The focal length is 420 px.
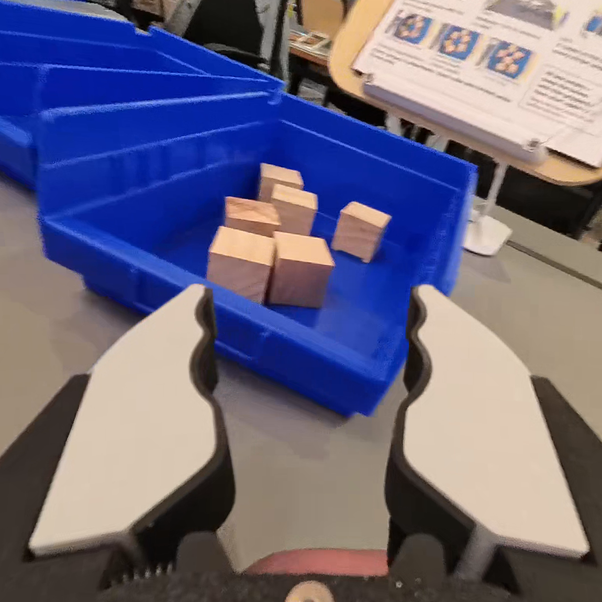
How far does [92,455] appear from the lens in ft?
0.236

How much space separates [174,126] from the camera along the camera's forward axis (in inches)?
11.98

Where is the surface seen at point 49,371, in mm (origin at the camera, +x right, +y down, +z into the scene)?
(-125, 36, 216)

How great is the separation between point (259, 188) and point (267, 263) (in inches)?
6.93

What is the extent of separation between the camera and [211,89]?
0.417 m

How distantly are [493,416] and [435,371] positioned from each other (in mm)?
15

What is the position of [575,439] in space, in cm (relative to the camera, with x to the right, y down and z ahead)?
(5.0, 2.5, 7.3)

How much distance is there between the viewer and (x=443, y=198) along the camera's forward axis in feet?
1.365

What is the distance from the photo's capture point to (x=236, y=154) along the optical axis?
1.291 ft

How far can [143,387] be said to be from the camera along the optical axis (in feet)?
0.282

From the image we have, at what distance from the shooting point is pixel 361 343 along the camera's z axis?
11.67 inches

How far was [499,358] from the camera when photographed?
0.303ft

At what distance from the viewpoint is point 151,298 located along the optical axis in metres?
0.228

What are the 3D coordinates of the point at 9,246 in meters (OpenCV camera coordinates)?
(-0.193, -0.035, 0.291)
